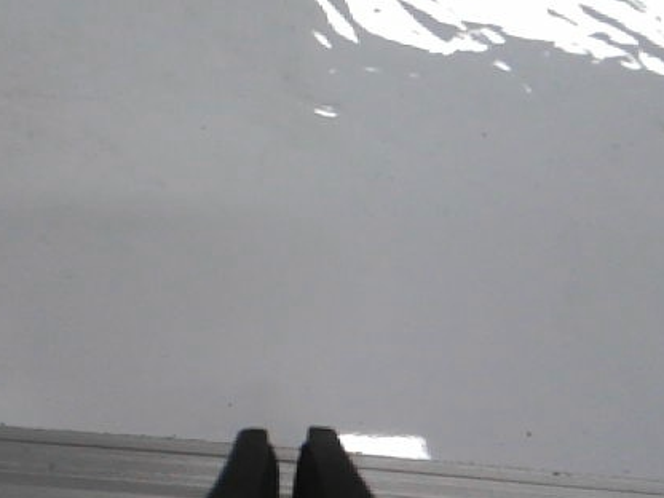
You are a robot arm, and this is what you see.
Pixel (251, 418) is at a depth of 168 mm.
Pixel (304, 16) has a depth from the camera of 181 mm.
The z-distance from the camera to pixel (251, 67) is 179 mm.
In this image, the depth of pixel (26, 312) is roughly 169 mm.
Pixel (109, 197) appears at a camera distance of 174 mm.
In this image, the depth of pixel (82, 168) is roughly 174 mm.
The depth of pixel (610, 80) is 183 mm.
